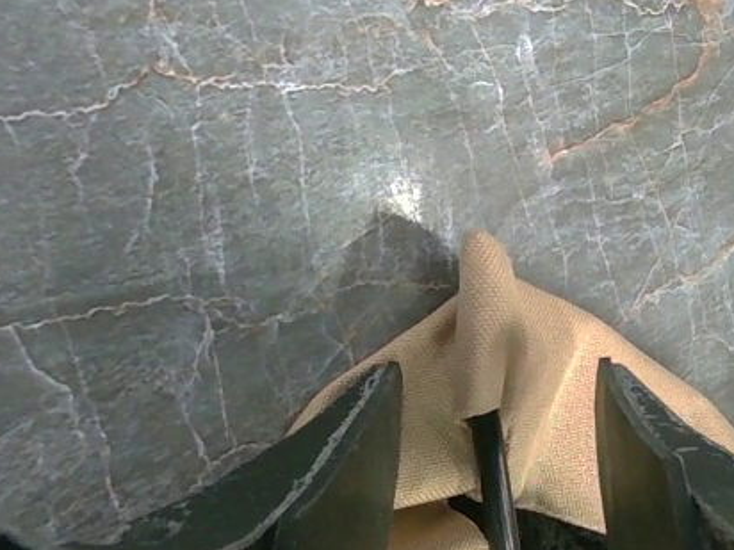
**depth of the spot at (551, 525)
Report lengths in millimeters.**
172 millimeters.

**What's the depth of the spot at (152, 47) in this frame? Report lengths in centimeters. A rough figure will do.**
12 centimeters.

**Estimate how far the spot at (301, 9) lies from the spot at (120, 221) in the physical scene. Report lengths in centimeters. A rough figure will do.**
5 centimeters.

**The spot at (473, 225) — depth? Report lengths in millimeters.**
161 millimeters.

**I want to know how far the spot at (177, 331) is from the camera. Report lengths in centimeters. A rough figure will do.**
13 centimeters.

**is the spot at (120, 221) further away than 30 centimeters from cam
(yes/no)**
No.

